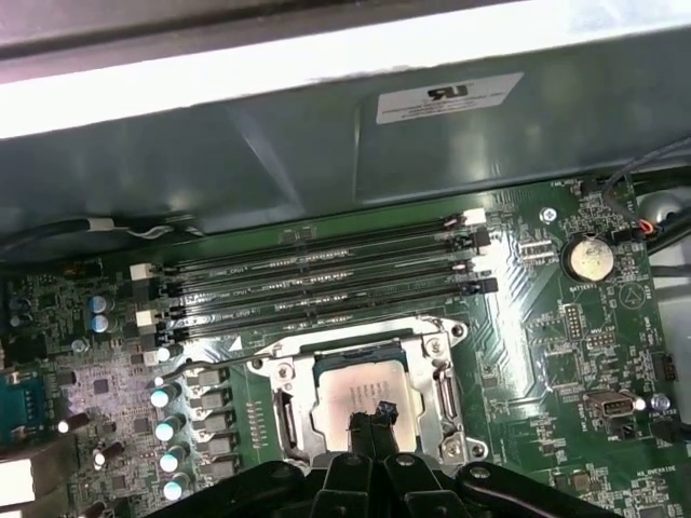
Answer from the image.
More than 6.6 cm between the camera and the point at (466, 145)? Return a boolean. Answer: true
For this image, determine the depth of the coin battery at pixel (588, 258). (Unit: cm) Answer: roughly 19.8 cm
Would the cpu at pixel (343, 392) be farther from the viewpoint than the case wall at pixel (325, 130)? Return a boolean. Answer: true
